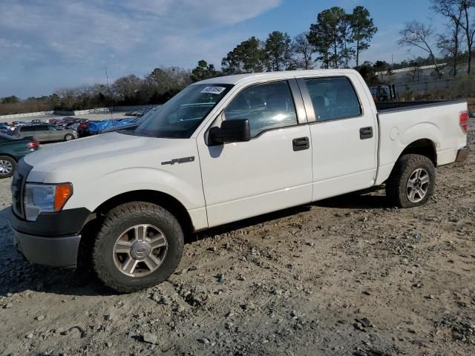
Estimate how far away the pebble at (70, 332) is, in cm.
313.5
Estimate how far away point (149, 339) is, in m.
2.953
